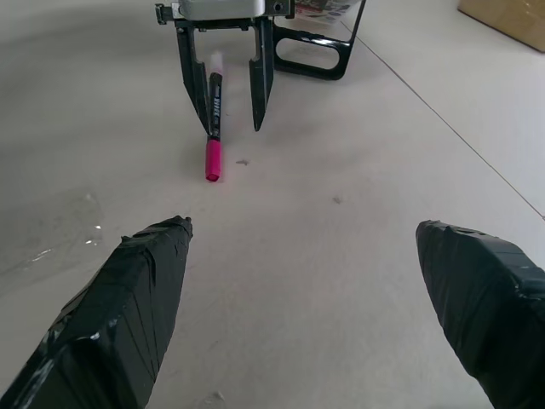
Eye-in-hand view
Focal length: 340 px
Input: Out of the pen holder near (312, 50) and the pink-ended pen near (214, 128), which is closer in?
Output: pink-ended pen
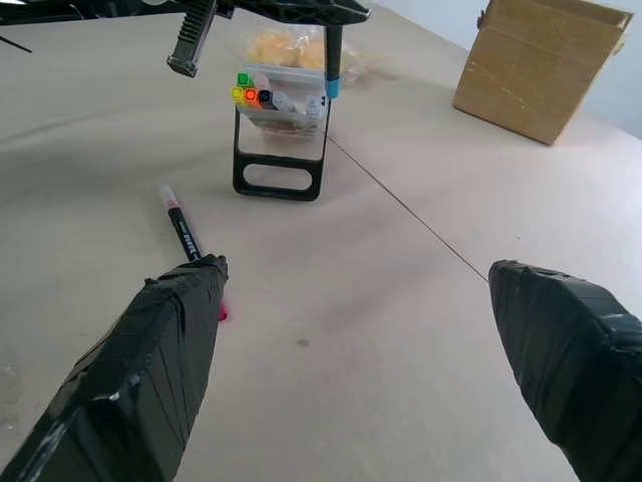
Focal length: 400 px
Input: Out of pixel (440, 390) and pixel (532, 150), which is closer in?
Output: pixel (440, 390)
